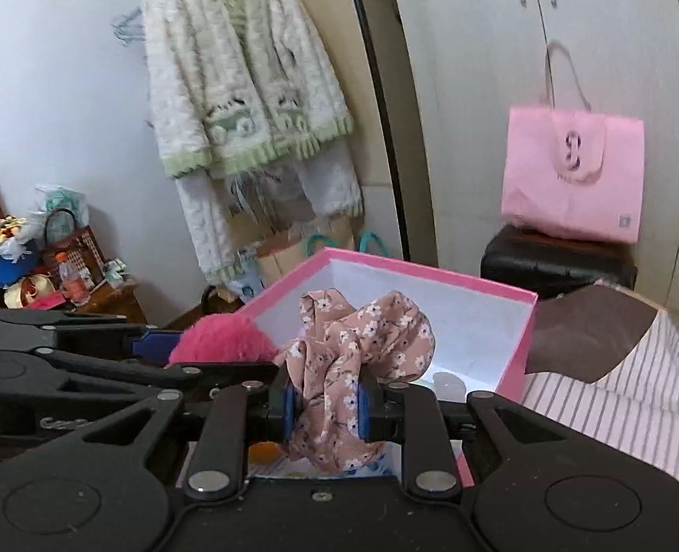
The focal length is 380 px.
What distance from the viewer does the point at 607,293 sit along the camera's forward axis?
0.41 metres

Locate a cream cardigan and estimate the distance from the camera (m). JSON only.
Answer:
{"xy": [244, 74], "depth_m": 0.886}

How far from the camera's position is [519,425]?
0.08m

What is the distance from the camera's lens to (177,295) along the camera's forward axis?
61.95 inches

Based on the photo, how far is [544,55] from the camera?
662 mm

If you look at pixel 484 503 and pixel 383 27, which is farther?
pixel 383 27

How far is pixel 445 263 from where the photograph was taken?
1127 mm

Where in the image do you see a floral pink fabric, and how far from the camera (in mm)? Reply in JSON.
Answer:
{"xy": [363, 337], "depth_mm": 135}

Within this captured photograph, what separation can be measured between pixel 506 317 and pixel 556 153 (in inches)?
23.63

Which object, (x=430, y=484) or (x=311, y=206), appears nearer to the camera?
(x=430, y=484)

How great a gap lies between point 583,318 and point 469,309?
21.8cm

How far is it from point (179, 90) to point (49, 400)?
0.91 m

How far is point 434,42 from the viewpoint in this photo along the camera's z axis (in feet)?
2.60

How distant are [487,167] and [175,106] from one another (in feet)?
2.57

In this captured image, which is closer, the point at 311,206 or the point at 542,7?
the point at 542,7

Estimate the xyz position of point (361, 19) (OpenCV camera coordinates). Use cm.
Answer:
(5.0, -51.5, 64.9)

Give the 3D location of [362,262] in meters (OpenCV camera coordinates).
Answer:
(0.021, -0.012, 0.349)

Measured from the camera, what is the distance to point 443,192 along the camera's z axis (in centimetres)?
100.8

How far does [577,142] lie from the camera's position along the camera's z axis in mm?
654
